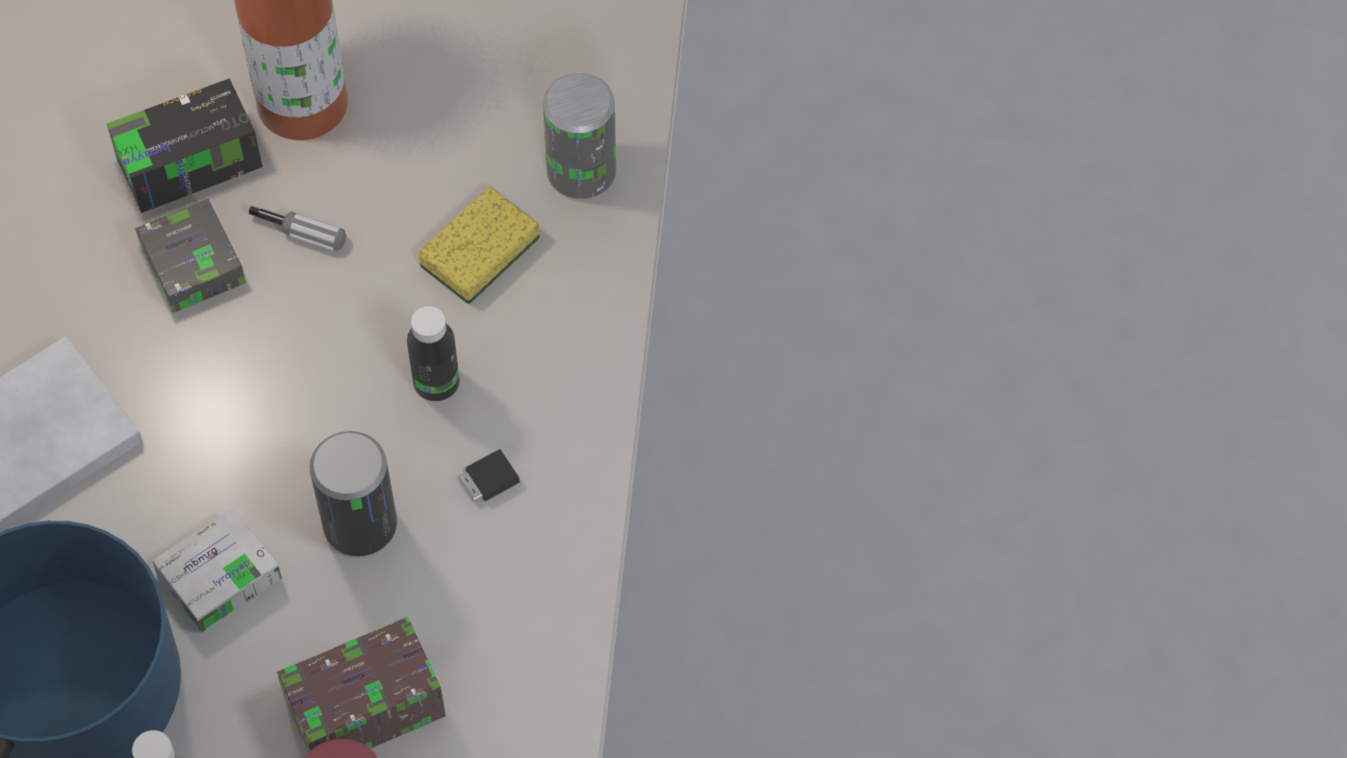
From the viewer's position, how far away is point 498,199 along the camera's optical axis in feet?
8.956

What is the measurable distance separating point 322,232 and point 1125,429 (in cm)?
130.9

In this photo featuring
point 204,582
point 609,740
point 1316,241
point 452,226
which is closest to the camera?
point 204,582

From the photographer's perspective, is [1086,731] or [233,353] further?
[1086,731]

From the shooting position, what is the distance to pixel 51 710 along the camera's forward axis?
2.505 m

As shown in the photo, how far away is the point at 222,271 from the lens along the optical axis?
2.683 metres

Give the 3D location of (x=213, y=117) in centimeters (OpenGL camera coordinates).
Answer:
(-43.1, 24.4, -272.6)

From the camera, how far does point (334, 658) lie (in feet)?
8.079

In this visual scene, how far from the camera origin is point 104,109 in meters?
2.805

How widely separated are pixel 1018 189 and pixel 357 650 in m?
1.605

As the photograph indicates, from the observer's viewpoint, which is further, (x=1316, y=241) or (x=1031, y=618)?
(x=1316, y=241)

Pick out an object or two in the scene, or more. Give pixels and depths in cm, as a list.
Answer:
- can [579,136]: 265.9 cm
- box [185,145]: 271.1 cm

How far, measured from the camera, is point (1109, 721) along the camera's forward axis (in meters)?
3.463

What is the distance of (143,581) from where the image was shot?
98.24 inches

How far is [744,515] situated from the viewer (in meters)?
3.590

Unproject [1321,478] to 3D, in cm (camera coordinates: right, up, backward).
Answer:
(80.5, -12.4, -361.9)

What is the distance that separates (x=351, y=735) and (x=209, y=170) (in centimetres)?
59.7

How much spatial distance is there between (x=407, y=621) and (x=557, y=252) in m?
0.428
